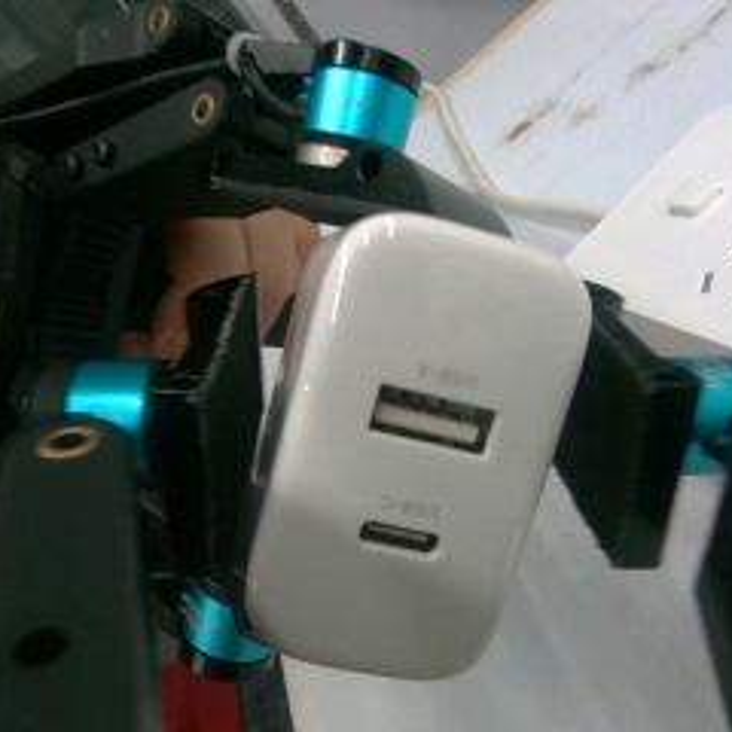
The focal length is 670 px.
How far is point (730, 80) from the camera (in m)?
0.282
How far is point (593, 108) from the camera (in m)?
0.343
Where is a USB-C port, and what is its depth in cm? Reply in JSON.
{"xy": [413, 538], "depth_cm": 7.8}
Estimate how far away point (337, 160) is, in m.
0.100
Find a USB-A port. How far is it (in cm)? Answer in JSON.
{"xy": [434, 419], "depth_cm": 7.6}
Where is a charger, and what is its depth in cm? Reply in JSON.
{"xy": [416, 459], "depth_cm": 7.6}
